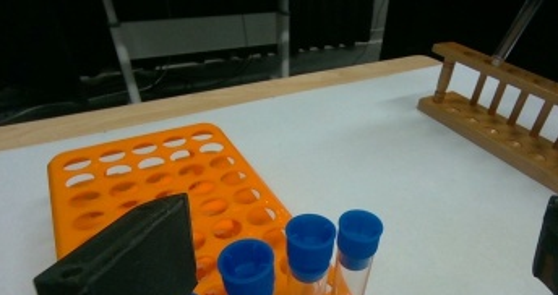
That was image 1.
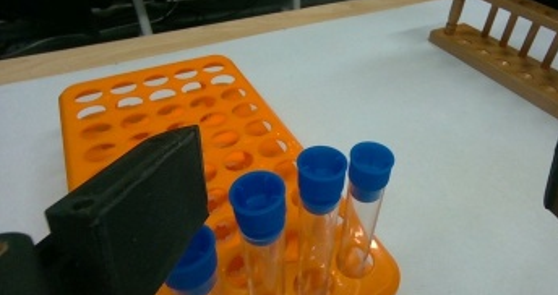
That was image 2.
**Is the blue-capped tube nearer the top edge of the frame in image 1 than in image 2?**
No

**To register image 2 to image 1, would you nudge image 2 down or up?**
Down

